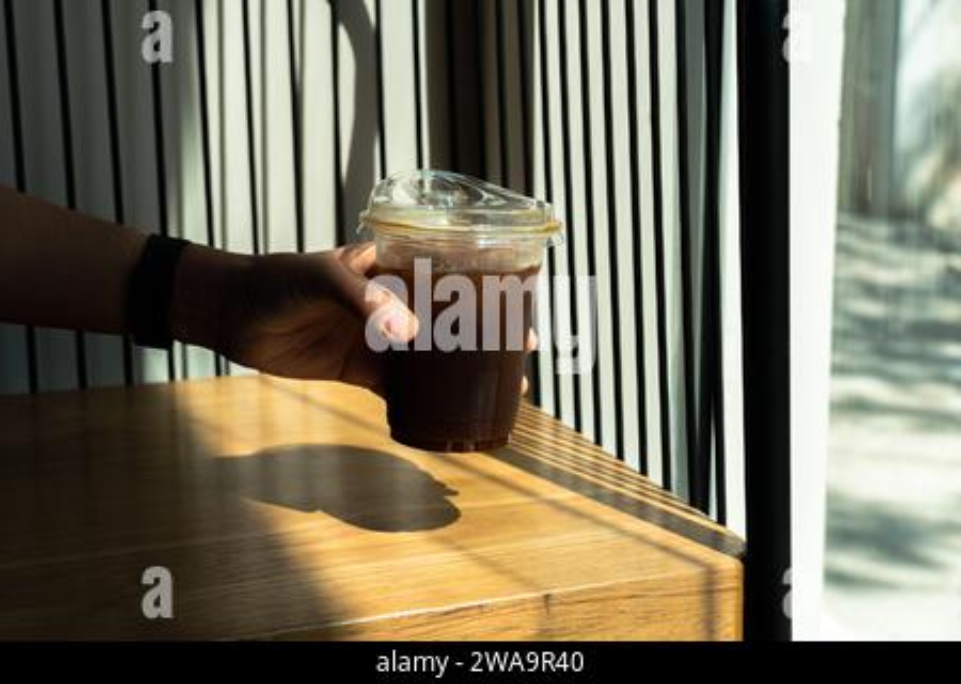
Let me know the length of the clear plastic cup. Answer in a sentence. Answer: The true length of the clear plastic cup, not its pixel size, is 13.0 centimetres.
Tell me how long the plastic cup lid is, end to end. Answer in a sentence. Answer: The longest measurement of the plastic cup lid is around 9.0 centimetres.
